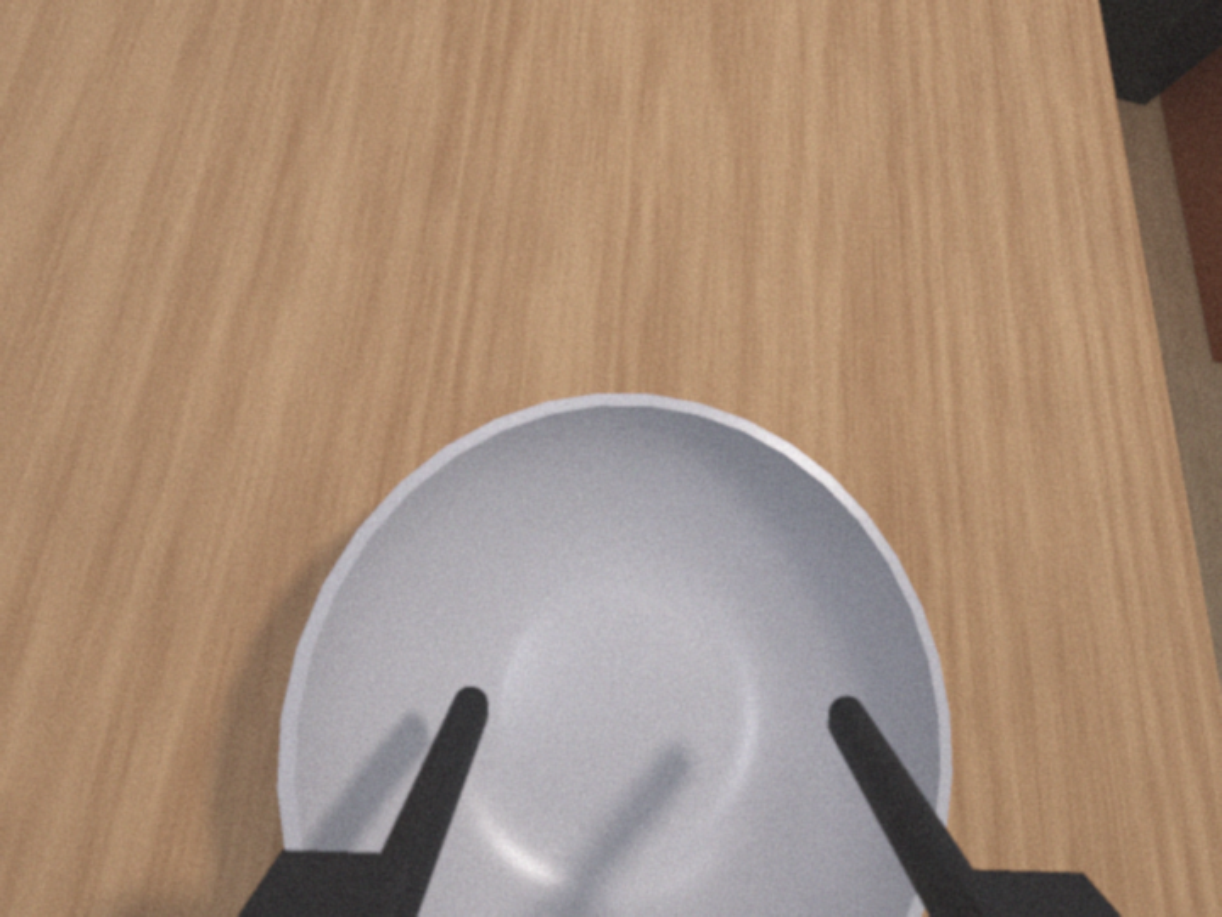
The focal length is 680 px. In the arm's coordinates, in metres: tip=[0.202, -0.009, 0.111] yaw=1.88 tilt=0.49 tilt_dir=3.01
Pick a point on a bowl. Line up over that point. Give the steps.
Bowl: at (620, 673)
Spot straight below the gripper: (619, 700)
Error right in the image ≈ -0.001 m
Error up in the image ≈ 0.008 m
Image right, in the arm's axes = (cos(yaw), sin(yaw)) = (cos(1.88), sin(1.88)) = (-0.304, 0.953)
Image up, in the arm's axes = (-sin(yaw), cos(yaw)) = (-0.953, -0.304)
Move = error right × image right + error up × image up = -0.001 × (-0.304, 0.953) + 0.008 × (-0.953, -0.304) = (-0.007, -0.003) m
Goal = tip + move = (0.202, -0.009) + (-0.007, -0.003) = (0.195, -0.012) m
Distance to move = √((-0.007)² + (-0.003)²) = 0.008 m
Lined up already (within 0.02 m)? 0.008 < 0.02, so yes
